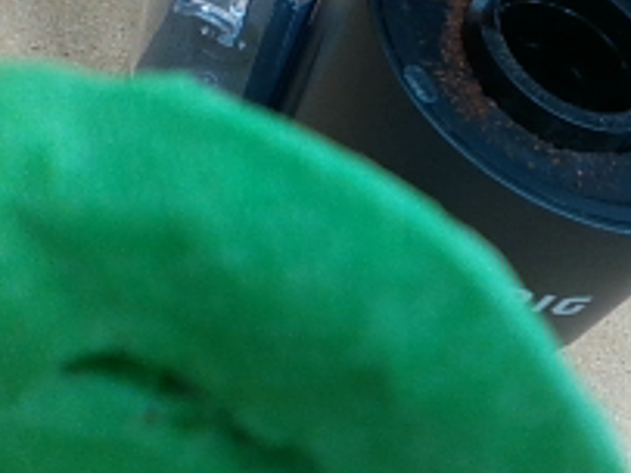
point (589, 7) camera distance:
261 mm
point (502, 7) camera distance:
250 mm
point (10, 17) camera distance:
531 mm
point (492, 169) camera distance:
214 mm
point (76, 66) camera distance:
527 mm
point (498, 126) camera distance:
228 mm
